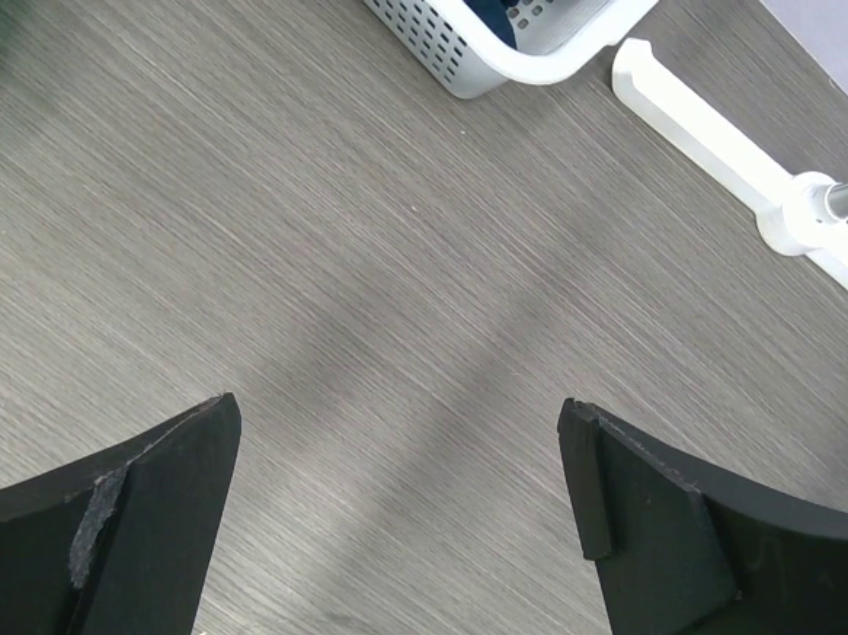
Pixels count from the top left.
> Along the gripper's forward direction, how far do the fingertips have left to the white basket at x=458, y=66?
The white basket: 0.250 m.
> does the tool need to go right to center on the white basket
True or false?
true
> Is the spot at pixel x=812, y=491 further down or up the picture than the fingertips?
In the picture, the spot at pixel x=812, y=491 appears further down.
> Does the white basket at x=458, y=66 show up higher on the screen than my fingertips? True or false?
True.
